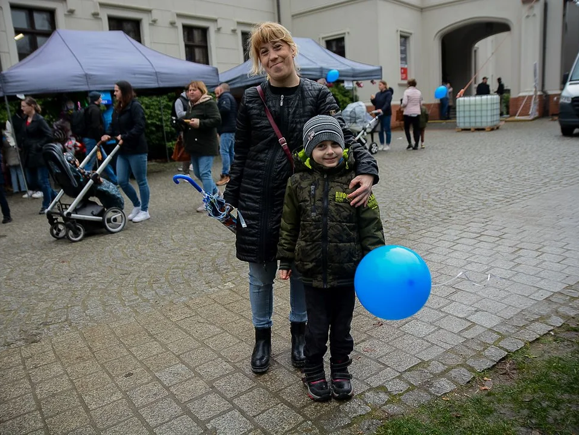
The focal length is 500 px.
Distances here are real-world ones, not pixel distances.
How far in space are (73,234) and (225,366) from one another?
4.38 metres

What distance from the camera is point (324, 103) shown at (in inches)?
113

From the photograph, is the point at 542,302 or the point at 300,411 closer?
the point at 300,411

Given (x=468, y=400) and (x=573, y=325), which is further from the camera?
(x=573, y=325)

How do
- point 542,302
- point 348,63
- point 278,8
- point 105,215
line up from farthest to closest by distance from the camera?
1. point 278,8
2. point 348,63
3. point 105,215
4. point 542,302

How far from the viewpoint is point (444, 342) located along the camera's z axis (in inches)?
131

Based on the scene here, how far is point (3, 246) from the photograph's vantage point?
682 centimetres

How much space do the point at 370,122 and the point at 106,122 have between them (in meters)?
6.36

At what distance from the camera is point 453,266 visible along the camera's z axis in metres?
4.74

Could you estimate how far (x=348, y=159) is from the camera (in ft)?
8.47

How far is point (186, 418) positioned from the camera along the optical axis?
2.68 m

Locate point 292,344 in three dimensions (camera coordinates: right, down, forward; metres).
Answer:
(0.02, 0.81, 3.19)

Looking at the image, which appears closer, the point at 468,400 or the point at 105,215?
the point at 468,400

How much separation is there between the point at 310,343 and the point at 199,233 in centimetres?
417

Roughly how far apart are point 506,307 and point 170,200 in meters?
6.78

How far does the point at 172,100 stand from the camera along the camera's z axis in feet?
50.0

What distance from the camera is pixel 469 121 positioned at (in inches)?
730

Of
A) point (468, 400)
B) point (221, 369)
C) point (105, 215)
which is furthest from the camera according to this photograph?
point (105, 215)

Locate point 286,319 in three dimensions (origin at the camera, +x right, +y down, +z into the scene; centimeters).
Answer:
(-2, 79, 384)

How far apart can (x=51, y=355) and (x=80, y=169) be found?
3.86 metres

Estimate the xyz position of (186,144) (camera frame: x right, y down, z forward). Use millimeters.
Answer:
(-1547, -1093, 7463)

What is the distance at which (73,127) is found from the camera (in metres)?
10.5

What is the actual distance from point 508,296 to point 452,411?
1698mm
